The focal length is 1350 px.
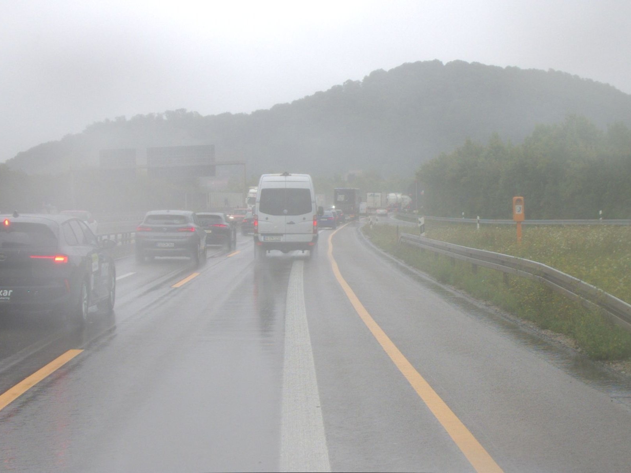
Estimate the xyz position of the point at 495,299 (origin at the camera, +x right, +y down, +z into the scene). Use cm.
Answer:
(320, 112, 2402)

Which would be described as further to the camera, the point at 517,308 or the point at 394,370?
the point at 517,308

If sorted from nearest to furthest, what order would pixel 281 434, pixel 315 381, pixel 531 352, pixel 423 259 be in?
pixel 281 434 < pixel 315 381 < pixel 531 352 < pixel 423 259

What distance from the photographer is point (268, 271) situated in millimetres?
40270

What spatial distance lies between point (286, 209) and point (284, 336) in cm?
375

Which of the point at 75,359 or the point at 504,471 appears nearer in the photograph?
the point at 504,471

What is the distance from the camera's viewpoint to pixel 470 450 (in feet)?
27.8

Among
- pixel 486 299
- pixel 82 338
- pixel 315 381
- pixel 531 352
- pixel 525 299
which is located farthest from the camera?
pixel 486 299

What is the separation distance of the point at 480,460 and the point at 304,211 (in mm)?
32061

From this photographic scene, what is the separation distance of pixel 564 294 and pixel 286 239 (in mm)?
21054

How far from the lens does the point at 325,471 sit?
7802 millimetres

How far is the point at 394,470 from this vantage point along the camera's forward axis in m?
7.94

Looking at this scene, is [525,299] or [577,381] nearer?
[577,381]

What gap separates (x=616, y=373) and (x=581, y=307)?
312 centimetres

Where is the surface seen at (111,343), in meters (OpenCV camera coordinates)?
(-2.46, 1.28, 16.30)

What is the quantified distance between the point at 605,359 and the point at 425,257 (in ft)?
80.9

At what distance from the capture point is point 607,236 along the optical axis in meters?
44.4

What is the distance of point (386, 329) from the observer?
17201 mm

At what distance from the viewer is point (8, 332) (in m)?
16.1

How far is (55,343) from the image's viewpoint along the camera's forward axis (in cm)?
1610

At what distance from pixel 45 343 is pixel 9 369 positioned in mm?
545

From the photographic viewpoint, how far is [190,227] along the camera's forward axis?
37.5m

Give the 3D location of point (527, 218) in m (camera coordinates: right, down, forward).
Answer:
(7.23, -0.59, 46.03)
